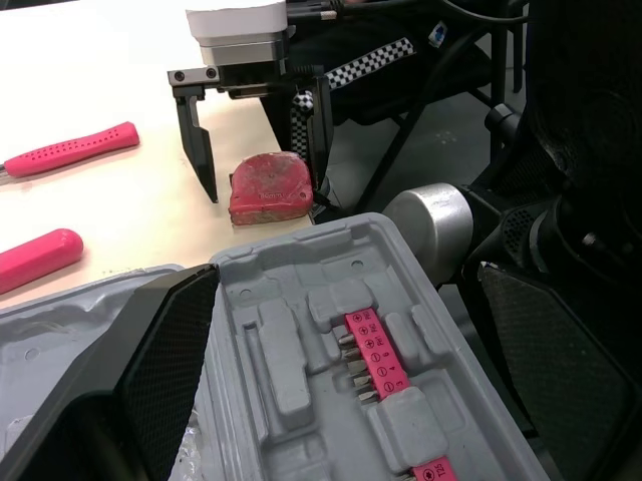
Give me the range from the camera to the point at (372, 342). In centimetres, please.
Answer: Approx. 20.4 centimetres
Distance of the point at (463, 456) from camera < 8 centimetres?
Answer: Nope
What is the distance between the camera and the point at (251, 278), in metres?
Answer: Approx. 0.238 metres
